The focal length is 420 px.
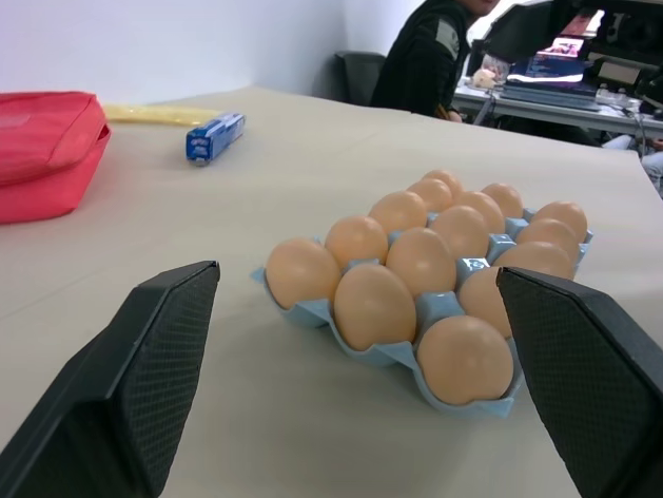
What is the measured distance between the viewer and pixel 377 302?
0.183 metres

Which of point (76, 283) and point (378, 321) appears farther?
point (76, 283)

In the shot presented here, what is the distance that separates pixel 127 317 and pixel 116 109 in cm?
61.1

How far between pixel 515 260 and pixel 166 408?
0.653 ft

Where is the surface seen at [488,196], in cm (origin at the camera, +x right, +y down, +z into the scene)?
(10.5, -3.5, 27.9)

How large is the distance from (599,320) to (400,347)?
10.6cm

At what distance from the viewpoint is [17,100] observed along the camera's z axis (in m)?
0.413

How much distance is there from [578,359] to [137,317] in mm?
75

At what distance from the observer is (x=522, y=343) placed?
9.2cm

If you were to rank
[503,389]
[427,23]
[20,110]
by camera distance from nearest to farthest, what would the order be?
[503,389], [20,110], [427,23]

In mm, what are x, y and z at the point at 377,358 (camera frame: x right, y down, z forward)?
(21, 49, 186)

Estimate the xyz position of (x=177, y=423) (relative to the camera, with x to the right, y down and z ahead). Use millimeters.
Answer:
(-28, 32, 75)

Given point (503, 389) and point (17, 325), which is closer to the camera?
point (503, 389)

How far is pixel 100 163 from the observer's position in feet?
1.399

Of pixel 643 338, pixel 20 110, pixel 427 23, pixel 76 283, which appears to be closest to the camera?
pixel 643 338

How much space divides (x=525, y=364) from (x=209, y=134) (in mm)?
402

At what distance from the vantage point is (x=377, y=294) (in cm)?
18.4

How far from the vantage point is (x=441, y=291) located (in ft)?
0.678

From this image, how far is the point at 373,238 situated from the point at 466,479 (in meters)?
0.120

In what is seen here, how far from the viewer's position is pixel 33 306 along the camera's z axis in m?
0.222

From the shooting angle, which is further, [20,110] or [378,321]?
[20,110]

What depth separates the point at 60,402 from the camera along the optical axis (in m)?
0.056

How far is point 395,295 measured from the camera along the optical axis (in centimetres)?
18.6
